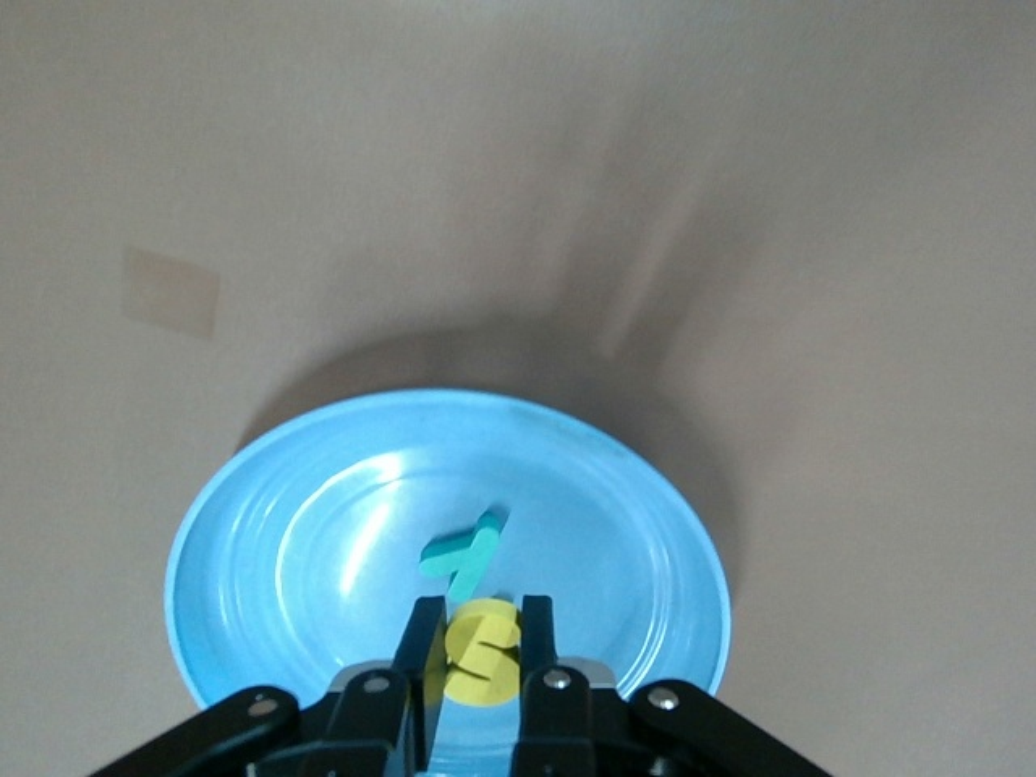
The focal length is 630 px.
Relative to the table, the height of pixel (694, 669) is 1.9 cm.
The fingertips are 6.8 cm off the table.
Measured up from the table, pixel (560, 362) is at 0.0 cm.
